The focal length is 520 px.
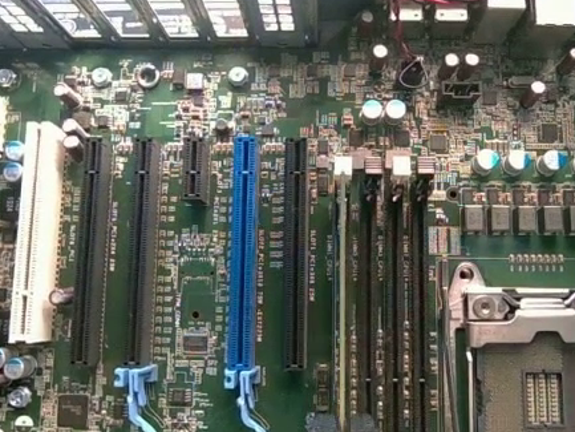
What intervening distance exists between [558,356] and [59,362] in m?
0.20

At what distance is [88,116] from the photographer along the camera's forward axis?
8.88 inches

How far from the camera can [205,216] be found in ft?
0.71

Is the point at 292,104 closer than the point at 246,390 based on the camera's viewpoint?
No

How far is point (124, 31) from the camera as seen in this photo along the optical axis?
22.2 cm

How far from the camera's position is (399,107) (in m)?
0.21

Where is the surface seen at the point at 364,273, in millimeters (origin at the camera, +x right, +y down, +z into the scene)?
(31, 23, 206)

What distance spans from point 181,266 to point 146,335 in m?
0.03

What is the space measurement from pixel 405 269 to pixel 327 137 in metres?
0.06

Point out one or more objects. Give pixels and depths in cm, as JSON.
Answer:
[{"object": "ram", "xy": [344, 305], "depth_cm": 20.4}, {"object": "CPU socket", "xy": [546, 391], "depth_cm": 19.2}]

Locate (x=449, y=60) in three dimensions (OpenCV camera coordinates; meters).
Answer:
(0.065, -0.062, 0.207)

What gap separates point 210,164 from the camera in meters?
0.22

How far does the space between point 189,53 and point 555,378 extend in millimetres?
199

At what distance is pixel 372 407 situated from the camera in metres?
0.20

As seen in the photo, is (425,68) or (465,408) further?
(425,68)

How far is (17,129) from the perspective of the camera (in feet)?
0.75

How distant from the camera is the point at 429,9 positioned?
20.8 cm
